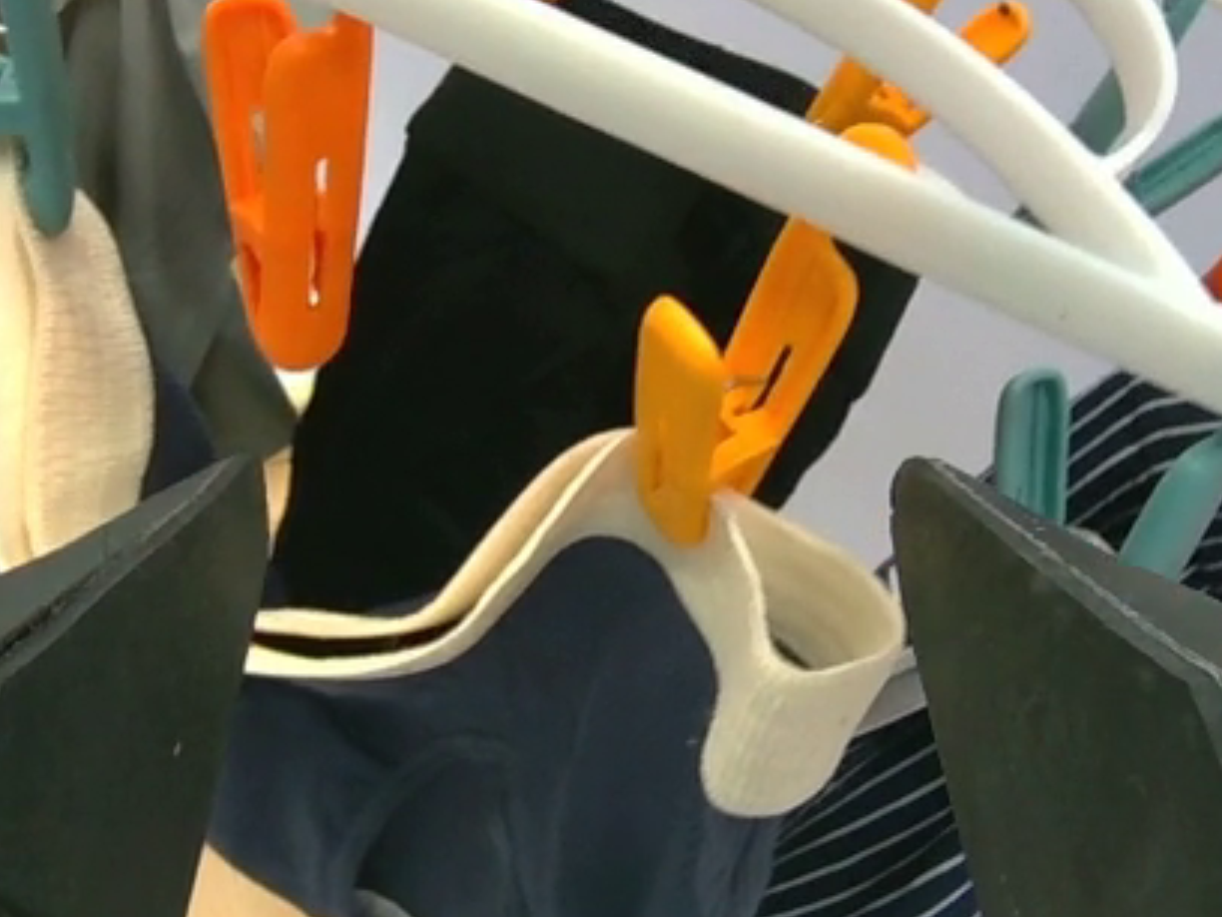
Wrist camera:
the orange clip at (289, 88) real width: 2.0 cm
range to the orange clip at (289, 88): 16.0 cm
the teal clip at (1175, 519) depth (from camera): 16.4 cm
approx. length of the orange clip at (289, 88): 5.6 cm
